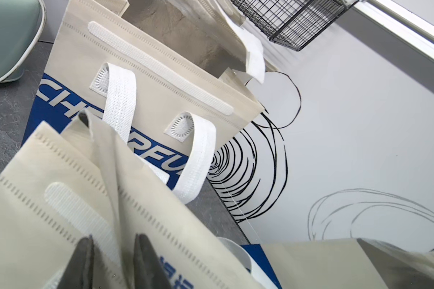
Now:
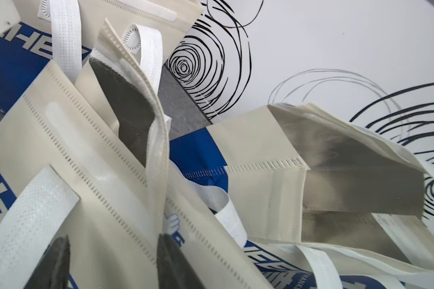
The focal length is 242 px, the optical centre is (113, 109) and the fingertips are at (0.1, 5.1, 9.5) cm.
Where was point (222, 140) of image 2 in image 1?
[283, 269]
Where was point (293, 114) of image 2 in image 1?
[397, 260]
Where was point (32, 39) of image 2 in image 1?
[77, 108]
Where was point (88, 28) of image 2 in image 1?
[139, 108]
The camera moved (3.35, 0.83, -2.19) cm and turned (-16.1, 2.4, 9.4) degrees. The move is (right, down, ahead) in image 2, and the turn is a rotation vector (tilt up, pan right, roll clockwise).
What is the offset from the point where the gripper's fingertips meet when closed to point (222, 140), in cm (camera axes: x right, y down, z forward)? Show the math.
In image 1: (283, 269)
Lens distortion: small
Corrected for the turn = (283, 269) rotated by (16.1, -2.4, -9.4) degrees = (266, 158)
Parallax in x = 266 - 222 = 44 px
Pixels from centre = 266 - 113 = 153 px
Depth = (focal length × move right - pixels from centre × move ahead) / parallax = (242 × 3.35 - 153 × (-2.19)) / 44 = (810.7 - (-335.07)) / 44 = 1145.77 / 44 = 26.0 cm
Right of the camera ≈ 11.7 cm
Down from the camera ≈ 3.2 cm
Offset = (right, down, depth) - fingertips = (11.7, 3.2, 26.0) - (0.1, 5.1, 9.5) = (11.6, -1.9, 16.5) cm
Would the fingertips close on that exact spot? no
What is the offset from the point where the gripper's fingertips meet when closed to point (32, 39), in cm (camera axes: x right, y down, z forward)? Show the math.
In image 1: (77, 108)
Lens distortion: small
Corrected for the turn = (77, 108) rotated by (16.1, -2.4, -9.4) degrees = (60, 45)
Parallax in x = 60 - 32 = 28 px
Pixels from centre = 60 - 113 = -53 px
Depth = (focal length × move right - pixels from centre × move ahead) / parallax = (242 × 3.35 - (-53) × (-2.19)) / 28 = (810.7 - 116.07) / 28 = 694.63 / 28 = 24.8 cm
Right of the camera ≈ -8.3 cm
Down from the camera ≈ -6.7 cm
Offset = (right, down, depth) - fingertips = (-8.3, -6.7, 24.8) - (0.1, 5.1, 9.5) = (-8.4, -11.8, 15.3) cm
Would the fingertips close on that exact spot? no
